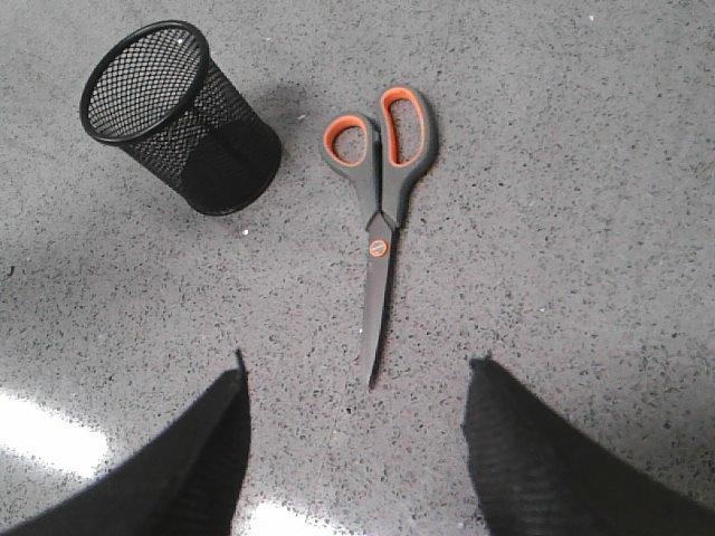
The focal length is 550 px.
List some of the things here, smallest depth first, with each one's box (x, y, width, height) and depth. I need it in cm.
1. gray orange scissors: [321, 86, 117, 301], 33.7 cm
2. black mesh pen holder: [80, 21, 202, 195], 36.6 cm

